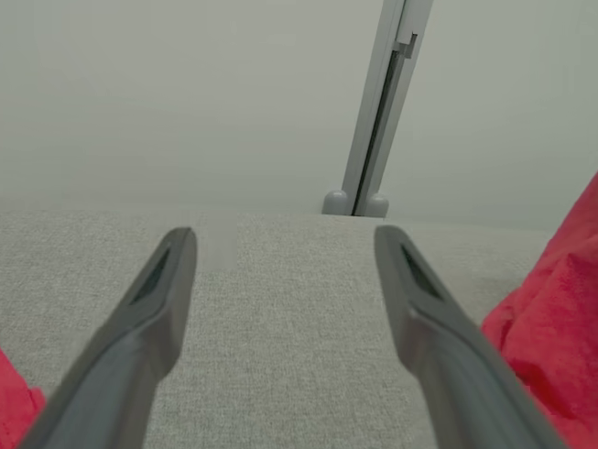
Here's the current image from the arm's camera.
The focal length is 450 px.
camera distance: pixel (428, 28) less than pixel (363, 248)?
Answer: no
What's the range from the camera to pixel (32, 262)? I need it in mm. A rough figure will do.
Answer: 291 millimetres
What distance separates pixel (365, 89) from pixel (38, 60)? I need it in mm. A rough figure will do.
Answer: 457 millimetres
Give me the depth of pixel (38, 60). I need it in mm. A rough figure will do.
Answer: 583 millimetres
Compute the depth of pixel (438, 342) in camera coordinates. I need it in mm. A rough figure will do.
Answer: 75 millimetres
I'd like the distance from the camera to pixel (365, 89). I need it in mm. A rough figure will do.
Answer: 667 millimetres
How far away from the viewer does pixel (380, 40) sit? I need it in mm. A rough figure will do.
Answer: 634 millimetres
